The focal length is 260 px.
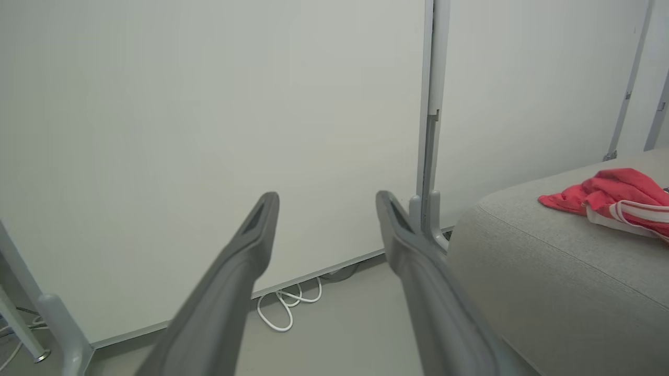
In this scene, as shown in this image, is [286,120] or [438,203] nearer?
[286,120]

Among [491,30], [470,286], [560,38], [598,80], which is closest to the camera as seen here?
[470,286]

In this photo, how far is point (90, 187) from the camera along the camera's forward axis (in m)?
0.49

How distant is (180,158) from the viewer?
21.34 inches

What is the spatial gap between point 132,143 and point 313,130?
14.96 inches

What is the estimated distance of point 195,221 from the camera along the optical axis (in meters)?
0.59

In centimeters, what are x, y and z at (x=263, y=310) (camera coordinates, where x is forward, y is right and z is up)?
(75.2, -21.1, -38.8)

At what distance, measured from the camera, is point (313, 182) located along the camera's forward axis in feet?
2.23

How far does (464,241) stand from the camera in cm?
57.1

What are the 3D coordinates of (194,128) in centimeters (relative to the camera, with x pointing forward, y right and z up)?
(53.4, -29.4, 10.9)

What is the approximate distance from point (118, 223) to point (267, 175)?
0.33m

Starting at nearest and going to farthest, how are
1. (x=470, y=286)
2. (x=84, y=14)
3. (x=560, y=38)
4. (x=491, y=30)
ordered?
(x=84, y=14) < (x=470, y=286) < (x=491, y=30) < (x=560, y=38)

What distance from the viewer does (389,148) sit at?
737mm

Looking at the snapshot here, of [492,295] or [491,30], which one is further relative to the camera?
[491,30]

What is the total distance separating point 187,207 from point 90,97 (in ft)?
0.90

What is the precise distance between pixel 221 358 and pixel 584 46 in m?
1.39

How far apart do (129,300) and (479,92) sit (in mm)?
1116

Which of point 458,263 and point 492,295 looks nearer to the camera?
point 492,295

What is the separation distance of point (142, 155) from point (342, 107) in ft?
1.48

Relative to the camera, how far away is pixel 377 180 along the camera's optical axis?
2.486ft

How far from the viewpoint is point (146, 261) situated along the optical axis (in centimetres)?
58.1

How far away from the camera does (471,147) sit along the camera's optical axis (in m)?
0.86

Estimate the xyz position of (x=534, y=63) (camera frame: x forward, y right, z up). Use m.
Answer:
(0.842, 0.674, 0.394)
